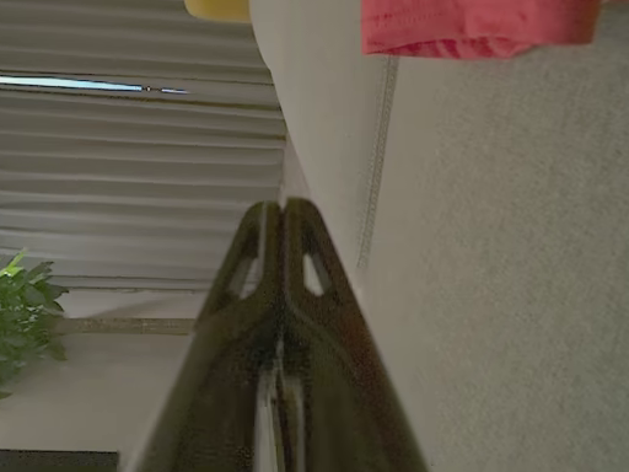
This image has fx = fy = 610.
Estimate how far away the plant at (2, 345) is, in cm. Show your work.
True size ≈ 73.4 cm
Opposite edges: (2, 399), (4, 265)
Size in the image = sqrt((4 - 2)^2 + (399 - 265)^2) = 134 px
Distance from the camera = focal length * true size / size in the image = 610 * 73.4 / 134 = 334.1 cm
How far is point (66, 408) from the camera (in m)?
3.232
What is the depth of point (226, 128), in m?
3.927
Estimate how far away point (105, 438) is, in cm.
306.2
